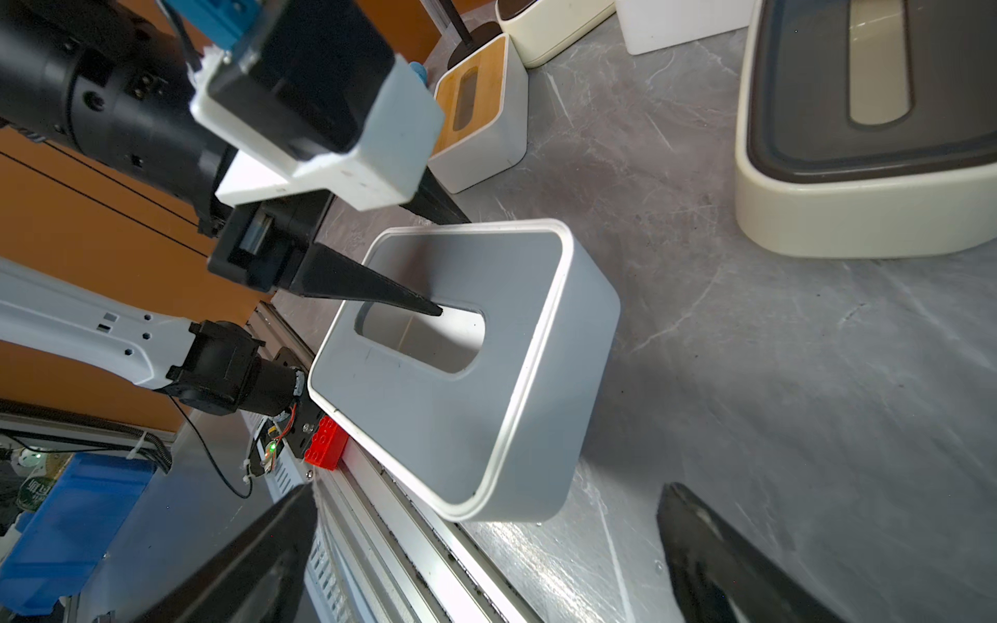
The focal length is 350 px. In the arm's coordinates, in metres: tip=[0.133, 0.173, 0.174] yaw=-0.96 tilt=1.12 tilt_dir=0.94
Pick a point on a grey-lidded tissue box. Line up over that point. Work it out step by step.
Grey-lidded tissue box: at (432, 410)
Going straight down, the gripper lands at: (639, 524)
Gap right in the picture ≈ -0.053 m
Gap up in the picture ≈ 0.039 m
Picture right, in the arm's axes = (cos(yaw), sin(yaw)) = (cos(-0.96), sin(-0.96)) = (0.574, -0.819)
Picture up, in the arm's axes = (-sin(yaw), cos(yaw)) = (0.819, 0.574)
Move = gap right × picture right + gap up × picture up = -0.053 × (0.574, -0.819) + 0.039 × (0.819, 0.574) = (0.002, 0.066) m
Goal = tip + move = (0.133, 0.173) + (0.002, 0.066) = (0.135, 0.239) m
Distance to move = √(0.002² + 0.066²) = 0.066 m
Already lined up (within 0.02 m)? 0.066 ≥ 0.02, so no
